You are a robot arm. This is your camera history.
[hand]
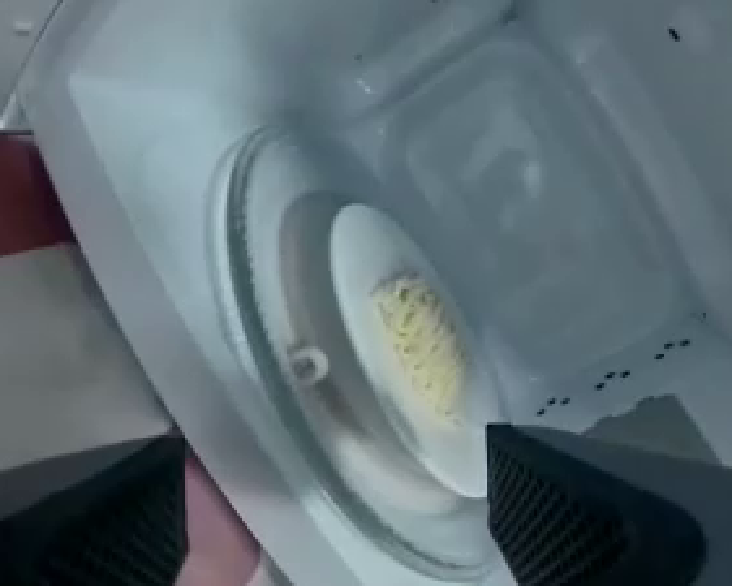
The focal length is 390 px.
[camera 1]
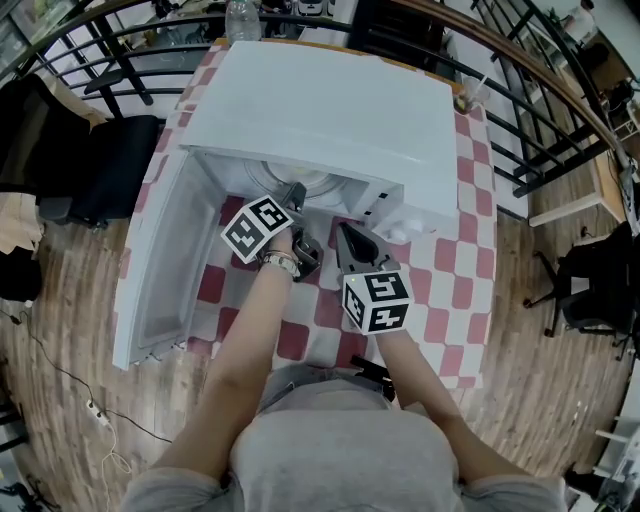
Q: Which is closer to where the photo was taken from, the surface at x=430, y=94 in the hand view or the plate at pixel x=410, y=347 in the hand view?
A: The plate at pixel x=410, y=347 in the hand view
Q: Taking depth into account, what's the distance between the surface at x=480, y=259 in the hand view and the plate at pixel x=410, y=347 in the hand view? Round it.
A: About 18 cm
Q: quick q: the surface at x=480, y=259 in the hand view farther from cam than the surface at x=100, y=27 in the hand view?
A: Yes
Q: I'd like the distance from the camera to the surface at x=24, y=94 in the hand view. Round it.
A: About 9 cm
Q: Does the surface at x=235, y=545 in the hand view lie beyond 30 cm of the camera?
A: No
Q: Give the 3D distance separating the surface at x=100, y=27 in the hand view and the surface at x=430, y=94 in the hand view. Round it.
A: About 27 cm
